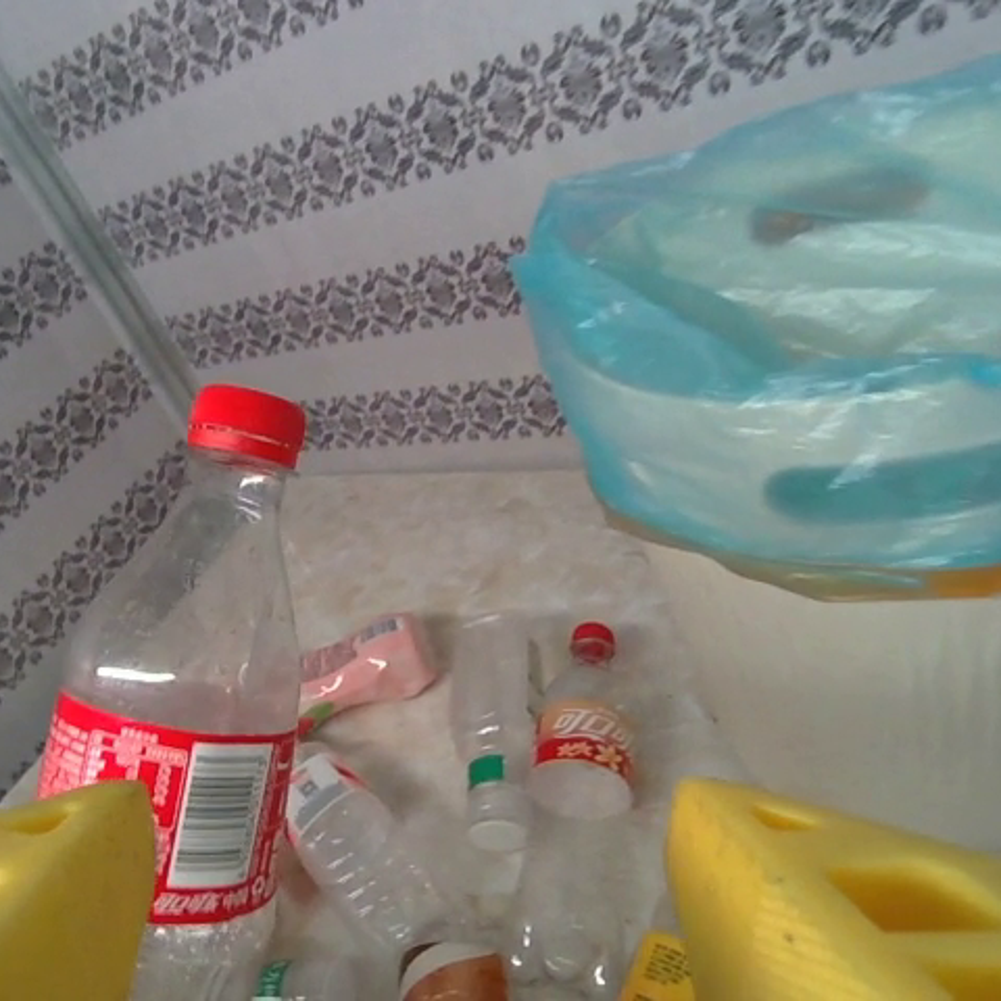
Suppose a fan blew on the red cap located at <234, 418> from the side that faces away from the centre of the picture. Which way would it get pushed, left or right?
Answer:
Right.
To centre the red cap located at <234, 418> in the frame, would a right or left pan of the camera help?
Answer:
Left.
